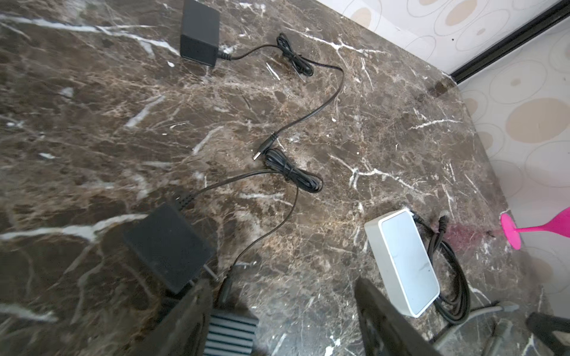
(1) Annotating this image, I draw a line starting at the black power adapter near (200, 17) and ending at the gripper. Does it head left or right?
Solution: Right
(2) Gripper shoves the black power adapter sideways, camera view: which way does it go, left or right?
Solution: Left
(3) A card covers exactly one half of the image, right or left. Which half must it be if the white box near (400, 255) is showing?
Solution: Left
